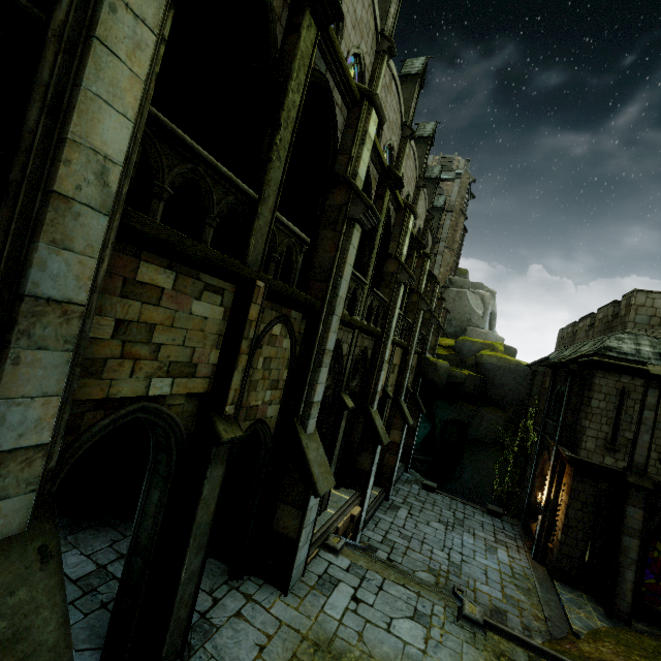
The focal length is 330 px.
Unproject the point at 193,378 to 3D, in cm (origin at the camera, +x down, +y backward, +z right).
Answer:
(75, -515, -213)

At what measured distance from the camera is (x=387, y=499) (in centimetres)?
1839

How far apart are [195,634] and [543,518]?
53.4 ft

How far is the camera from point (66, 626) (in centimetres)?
299

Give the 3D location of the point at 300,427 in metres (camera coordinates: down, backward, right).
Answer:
(2.33, -7.97, -0.73)

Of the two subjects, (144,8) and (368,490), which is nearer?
(144,8)

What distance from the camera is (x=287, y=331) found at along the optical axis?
24.4 feet

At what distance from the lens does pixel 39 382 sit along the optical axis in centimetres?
291

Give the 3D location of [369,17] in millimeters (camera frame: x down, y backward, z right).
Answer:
(-13560, -14297, 1675)

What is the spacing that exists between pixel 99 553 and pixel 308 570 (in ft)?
16.1

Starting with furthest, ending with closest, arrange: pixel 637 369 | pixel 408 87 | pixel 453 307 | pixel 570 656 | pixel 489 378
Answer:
pixel 453 307, pixel 489 378, pixel 408 87, pixel 637 369, pixel 570 656

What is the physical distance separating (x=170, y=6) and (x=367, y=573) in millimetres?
11665

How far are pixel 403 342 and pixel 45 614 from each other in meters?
16.4

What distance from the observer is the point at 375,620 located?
7441mm

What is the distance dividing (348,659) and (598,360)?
1429 centimetres

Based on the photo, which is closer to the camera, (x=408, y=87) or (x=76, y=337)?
(x=76, y=337)

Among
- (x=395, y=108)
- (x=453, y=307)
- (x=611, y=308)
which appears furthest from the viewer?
(x=453, y=307)

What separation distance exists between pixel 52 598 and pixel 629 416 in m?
18.2

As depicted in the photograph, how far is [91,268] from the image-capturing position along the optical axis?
3096 mm

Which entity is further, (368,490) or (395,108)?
(395,108)

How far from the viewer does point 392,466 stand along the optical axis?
60.9 feet

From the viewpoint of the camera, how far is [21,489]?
2.94m

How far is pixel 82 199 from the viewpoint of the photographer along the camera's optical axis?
115 inches
